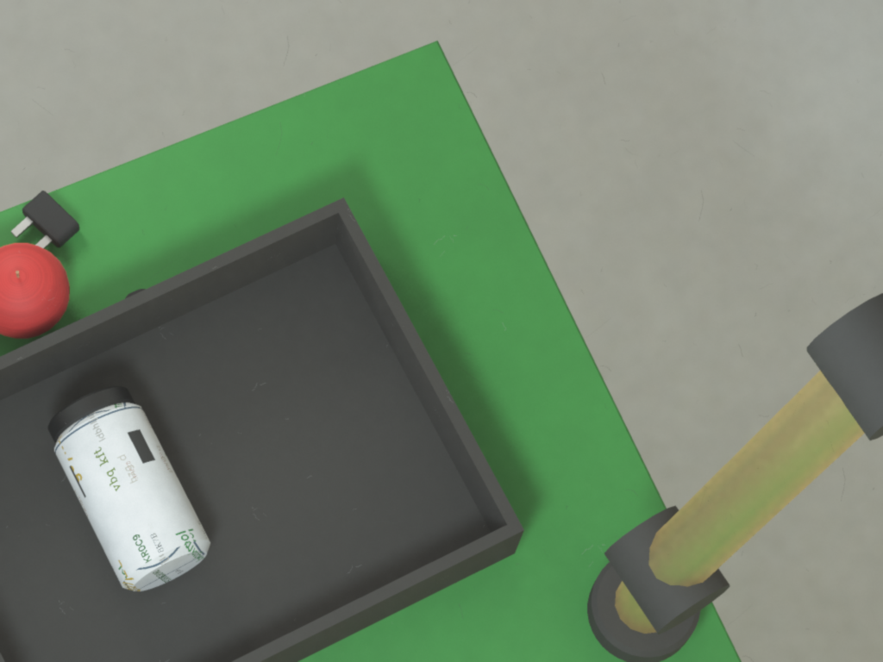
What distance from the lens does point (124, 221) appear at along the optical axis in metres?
2.27

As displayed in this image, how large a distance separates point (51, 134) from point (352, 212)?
1085mm

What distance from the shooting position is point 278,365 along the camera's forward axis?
223.7 centimetres

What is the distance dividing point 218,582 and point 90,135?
3.987ft

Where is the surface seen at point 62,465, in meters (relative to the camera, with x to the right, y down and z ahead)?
(-0.290, 0.103, 2.157)

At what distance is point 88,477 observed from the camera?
6.994 feet

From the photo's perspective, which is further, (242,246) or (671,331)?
(671,331)

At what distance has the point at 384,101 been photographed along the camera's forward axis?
2317 millimetres

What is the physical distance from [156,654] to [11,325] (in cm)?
27.8

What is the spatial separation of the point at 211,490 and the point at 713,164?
128.2 centimetres

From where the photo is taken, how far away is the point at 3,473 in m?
2.19

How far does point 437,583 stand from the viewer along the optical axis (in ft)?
7.09

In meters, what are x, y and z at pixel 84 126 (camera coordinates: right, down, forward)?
(-0.417, -0.239, 3.297)

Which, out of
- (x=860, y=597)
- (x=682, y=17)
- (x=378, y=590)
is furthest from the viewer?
(x=682, y=17)

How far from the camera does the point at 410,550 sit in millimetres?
2198

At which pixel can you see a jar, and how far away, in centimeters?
(128, 489), 212.1 centimeters

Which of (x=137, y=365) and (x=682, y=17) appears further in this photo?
(x=682, y=17)

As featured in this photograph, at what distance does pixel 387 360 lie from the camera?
2245 mm
